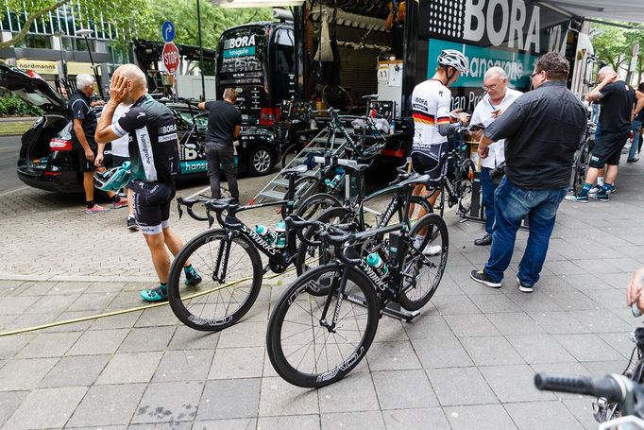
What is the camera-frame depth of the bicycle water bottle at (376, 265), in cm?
310.9
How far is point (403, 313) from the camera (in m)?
3.621
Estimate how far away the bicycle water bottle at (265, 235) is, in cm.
361.7
